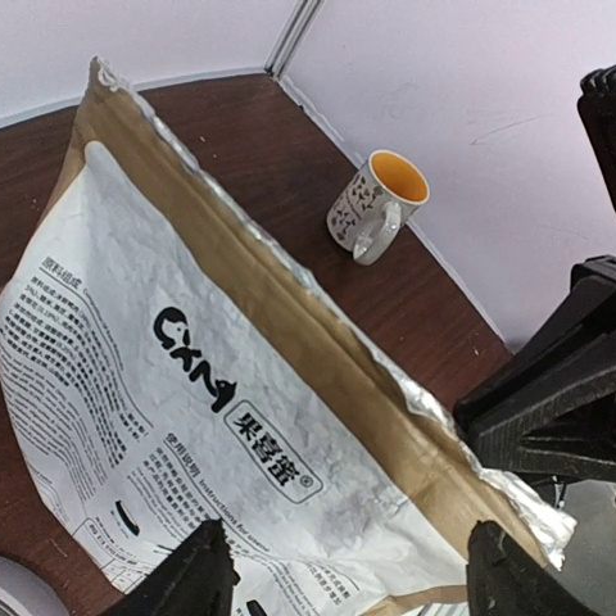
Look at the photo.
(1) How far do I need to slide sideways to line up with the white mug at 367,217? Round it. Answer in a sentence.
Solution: Centering the tool tip on the white mug at 367,217 calls for a sideways translation of 2 cm right.
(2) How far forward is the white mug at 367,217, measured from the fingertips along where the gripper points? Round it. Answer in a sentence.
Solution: The white mug at 367,217 lies ahead of the gripper tips, along the gripper axis, by 45 cm.
